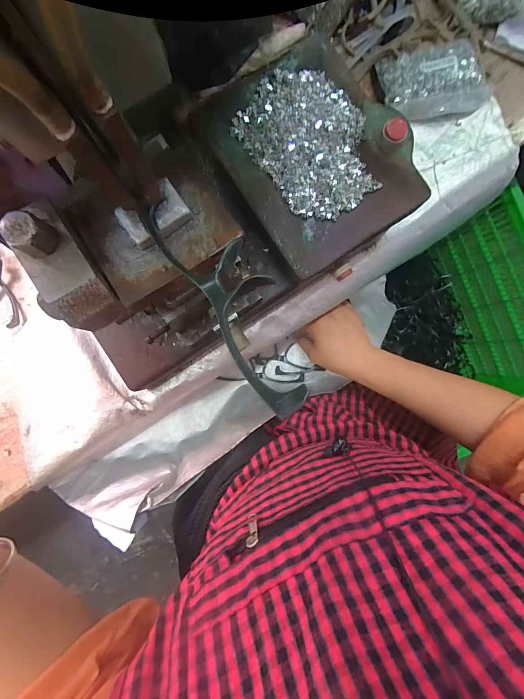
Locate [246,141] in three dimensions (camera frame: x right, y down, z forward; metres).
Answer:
(-0.016, -0.207, 0.311)

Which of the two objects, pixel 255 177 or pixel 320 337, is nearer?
pixel 255 177

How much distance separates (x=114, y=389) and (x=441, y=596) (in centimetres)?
34.3

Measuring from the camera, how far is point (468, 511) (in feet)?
0.685

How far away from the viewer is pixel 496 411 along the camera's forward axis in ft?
1.090

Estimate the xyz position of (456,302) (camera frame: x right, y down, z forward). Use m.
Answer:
(0.954, -0.231, 1.543)

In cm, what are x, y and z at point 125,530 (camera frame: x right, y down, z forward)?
(-15.4, 20.5, 35.5)

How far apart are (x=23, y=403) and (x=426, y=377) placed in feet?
1.569

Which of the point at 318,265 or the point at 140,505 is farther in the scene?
the point at 140,505

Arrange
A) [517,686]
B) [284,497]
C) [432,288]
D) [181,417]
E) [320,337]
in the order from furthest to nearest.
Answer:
1. [432,288]
2. [181,417]
3. [320,337]
4. [284,497]
5. [517,686]

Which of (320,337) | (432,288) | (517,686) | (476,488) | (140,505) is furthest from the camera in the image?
(432,288)

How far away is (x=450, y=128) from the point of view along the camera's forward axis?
402 mm

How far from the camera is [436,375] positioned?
37.5 cm

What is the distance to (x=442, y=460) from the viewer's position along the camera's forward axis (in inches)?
16.24

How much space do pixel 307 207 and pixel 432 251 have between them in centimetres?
149.5

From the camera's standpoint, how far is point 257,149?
311 millimetres

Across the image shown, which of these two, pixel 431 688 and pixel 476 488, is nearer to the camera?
pixel 431 688

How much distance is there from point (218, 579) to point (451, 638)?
145 mm

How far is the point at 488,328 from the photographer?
142.8 centimetres

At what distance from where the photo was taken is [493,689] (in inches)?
5.19

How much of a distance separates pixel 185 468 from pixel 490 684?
1.142 feet

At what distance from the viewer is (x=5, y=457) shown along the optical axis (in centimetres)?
37.6

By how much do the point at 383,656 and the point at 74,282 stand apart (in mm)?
252
